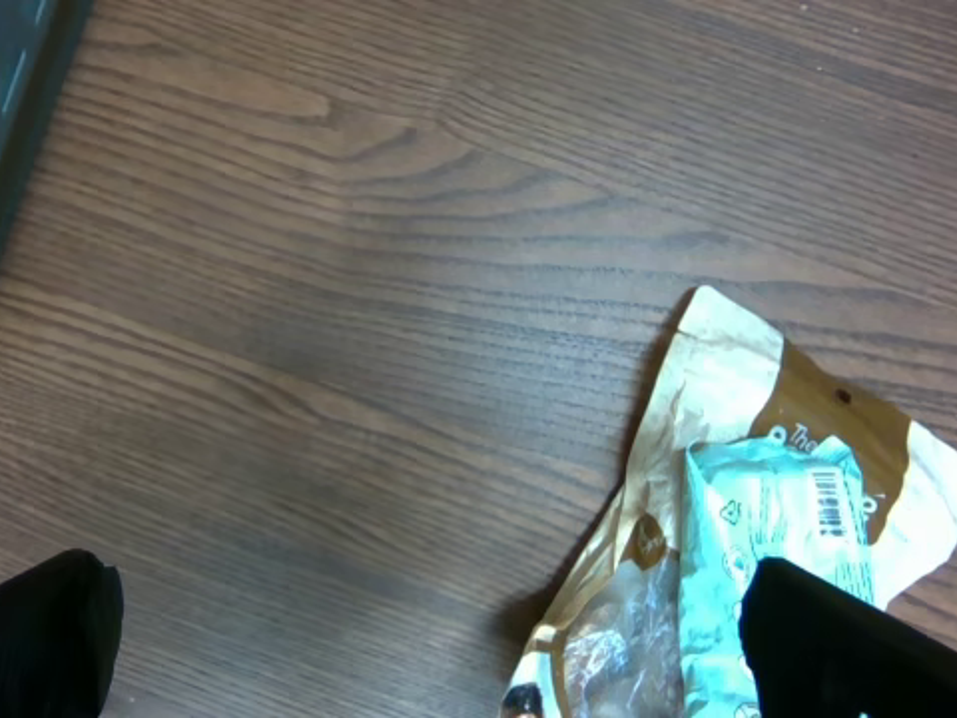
required lateral move for the teal packet at x=796, y=521: Right
jaw tips to the teal packet at x=796, y=521 forward along the approach axis: 11.8cm
